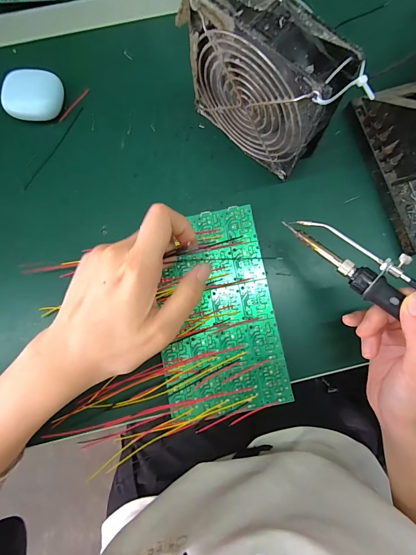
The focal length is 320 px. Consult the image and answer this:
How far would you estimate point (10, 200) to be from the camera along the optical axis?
12.39 inches

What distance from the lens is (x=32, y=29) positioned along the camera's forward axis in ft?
1.114

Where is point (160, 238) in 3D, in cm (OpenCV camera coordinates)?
(-3.0, -2.5, 20.6)

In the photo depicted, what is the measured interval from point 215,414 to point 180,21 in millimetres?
298

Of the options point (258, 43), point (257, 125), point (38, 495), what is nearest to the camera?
point (258, 43)

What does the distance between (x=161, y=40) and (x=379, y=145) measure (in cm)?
24.3

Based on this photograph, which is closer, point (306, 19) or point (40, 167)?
point (306, 19)

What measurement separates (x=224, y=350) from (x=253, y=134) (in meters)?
0.191

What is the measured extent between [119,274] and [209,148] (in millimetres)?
182

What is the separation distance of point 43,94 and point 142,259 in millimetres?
234

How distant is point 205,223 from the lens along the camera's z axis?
0.293m

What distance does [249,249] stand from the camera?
0.945 ft

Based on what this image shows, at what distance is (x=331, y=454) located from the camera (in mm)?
385

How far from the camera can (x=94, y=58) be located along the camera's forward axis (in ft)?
1.101

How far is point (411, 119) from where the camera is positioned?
255mm

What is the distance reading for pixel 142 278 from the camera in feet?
0.656

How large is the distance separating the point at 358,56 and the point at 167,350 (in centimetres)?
25.4

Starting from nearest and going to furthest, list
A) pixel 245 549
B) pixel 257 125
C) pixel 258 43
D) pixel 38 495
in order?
pixel 258 43, pixel 245 549, pixel 257 125, pixel 38 495

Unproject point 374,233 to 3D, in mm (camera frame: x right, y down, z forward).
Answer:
(162, -43, 307)

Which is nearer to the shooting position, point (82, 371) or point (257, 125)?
point (82, 371)

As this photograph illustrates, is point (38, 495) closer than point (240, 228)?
No

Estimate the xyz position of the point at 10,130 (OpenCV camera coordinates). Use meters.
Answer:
(-0.197, -0.147, 0.325)

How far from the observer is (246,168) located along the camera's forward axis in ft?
1.031
